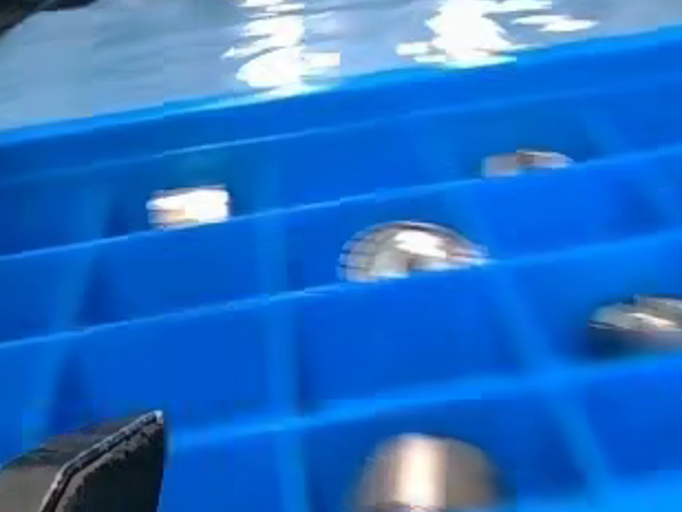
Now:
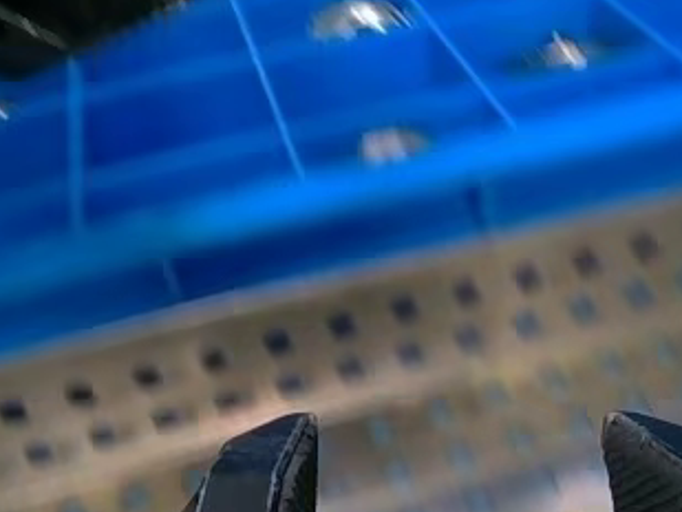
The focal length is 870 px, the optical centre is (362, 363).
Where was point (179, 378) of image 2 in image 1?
out of view
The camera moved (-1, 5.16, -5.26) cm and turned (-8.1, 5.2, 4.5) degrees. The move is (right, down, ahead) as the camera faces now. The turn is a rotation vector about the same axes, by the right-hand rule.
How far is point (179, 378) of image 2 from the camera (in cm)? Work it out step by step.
Match in image 1: out of view, so can't triangulate
Depth by eye ≈ 19.2 cm
